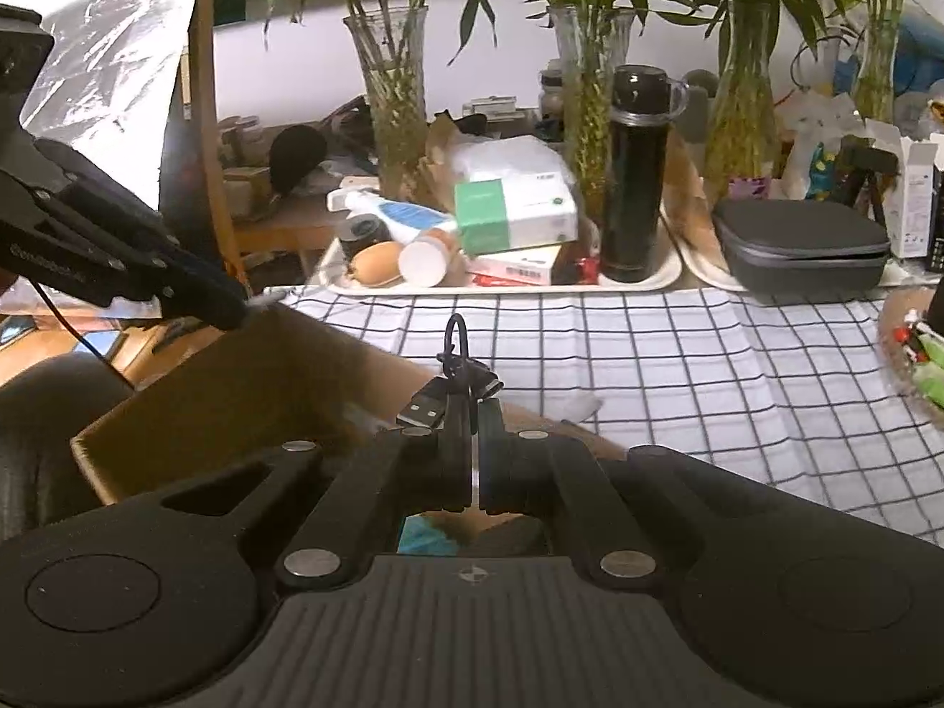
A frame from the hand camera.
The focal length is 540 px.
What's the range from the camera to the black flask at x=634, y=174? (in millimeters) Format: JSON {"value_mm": 542}
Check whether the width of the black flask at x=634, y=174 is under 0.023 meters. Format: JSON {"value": false}
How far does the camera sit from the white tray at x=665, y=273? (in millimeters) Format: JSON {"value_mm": 610}
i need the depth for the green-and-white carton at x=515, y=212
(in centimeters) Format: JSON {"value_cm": 59.0}
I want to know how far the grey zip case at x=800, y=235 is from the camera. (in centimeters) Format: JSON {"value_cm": 52.2}
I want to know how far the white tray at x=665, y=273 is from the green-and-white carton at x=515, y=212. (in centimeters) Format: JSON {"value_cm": 19.4}
